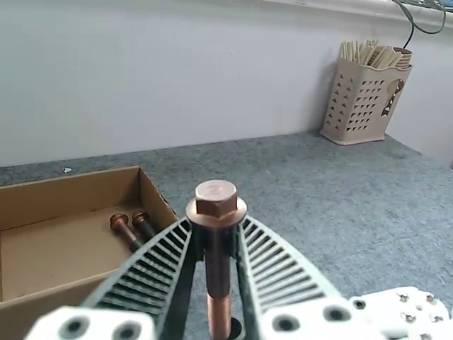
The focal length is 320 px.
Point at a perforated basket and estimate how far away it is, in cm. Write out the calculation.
Position in the image: (364, 92)
Edge pixels: (355, 143), (374, 68)
Span in pixels = √((374 - 355)² + (143 - 68)²) = 77 px
Real span ≈ 15.3 cm
Depth = focal length · real span / span in pixels = 320 · 15.3 / 77 = 63.6 cm
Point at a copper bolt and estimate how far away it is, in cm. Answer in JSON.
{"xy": [216, 205], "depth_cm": 11.1}
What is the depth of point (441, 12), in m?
0.652
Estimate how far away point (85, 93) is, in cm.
43.2
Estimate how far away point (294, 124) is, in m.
0.651
